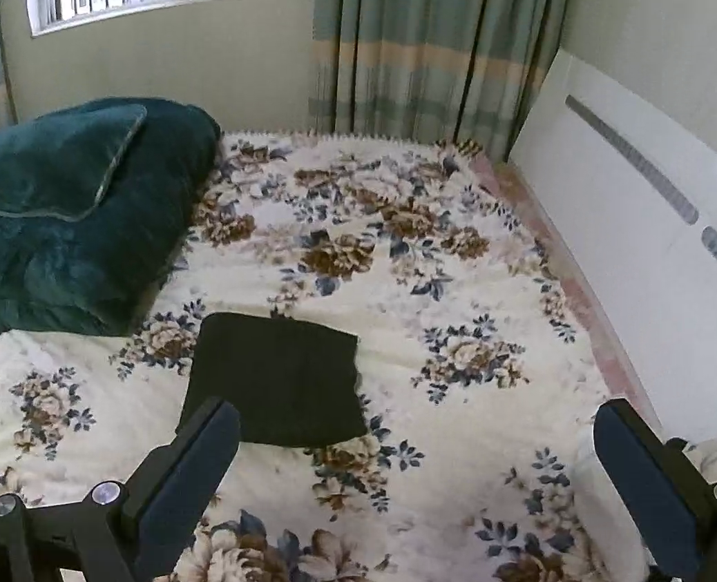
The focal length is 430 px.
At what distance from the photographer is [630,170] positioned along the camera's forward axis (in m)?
0.875

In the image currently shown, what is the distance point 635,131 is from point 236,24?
4.620 ft

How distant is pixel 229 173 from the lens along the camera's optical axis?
1.207m

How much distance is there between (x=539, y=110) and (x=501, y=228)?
23.79 inches

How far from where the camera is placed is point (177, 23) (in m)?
1.309

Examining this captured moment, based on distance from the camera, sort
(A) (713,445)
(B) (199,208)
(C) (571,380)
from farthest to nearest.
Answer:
(B) (199,208), (C) (571,380), (A) (713,445)

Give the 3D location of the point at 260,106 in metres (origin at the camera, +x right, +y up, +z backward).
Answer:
(-0.409, 0.725, -1.555)

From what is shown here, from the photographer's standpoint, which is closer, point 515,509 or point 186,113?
point 515,509

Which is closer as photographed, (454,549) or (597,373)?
(454,549)

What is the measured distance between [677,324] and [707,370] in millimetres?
129

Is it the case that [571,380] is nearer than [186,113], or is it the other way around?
[571,380]

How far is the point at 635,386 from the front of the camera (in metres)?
0.760

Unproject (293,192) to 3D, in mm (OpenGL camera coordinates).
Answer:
(-183, 269, -1150)

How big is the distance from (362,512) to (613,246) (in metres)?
0.848

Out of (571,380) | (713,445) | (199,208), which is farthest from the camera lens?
(199,208)

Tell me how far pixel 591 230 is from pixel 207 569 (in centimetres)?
115.7

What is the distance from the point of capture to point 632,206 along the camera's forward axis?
86.1 cm

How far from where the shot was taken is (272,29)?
135.2cm

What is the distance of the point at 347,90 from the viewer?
144.5cm

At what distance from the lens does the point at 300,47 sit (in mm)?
1402

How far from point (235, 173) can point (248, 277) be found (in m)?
0.450

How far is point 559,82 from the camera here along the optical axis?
3.988 feet

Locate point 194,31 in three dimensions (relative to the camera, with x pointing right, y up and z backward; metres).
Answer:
(-0.674, 0.982, -1.334)
